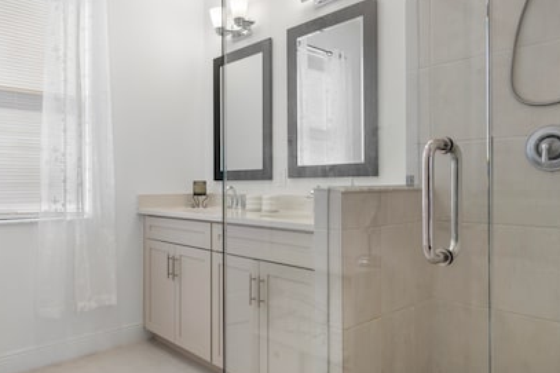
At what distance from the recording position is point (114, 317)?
108 inches

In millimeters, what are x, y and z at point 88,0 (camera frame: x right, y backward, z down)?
(-1204, -2501, -1167)

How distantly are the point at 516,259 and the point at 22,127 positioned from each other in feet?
8.32

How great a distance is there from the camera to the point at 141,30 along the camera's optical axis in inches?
112

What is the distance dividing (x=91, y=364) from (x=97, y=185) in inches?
42.4

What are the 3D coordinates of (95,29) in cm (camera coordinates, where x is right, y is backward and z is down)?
(-117, -252, -99)

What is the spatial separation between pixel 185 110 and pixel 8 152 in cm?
124

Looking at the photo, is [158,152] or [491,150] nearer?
[491,150]

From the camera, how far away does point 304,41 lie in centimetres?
142

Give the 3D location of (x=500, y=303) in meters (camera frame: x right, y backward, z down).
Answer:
(0.78, -1.56, 0.41)

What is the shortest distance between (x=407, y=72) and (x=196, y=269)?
1.54 metres

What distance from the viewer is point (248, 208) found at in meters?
1.41

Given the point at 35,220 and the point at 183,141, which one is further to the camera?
the point at 183,141

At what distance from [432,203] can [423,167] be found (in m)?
0.12

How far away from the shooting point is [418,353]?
1.53 metres

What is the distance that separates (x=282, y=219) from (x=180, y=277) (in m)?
1.34

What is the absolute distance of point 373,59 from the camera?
1.49m

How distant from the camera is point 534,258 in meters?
1.52

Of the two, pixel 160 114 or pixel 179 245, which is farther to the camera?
pixel 160 114

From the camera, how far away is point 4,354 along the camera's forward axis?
2265 millimetres

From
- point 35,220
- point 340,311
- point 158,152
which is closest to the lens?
point 340,311

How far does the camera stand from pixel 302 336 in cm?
141

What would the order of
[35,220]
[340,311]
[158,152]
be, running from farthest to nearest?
[158,152] → [35,220] → [340,311]
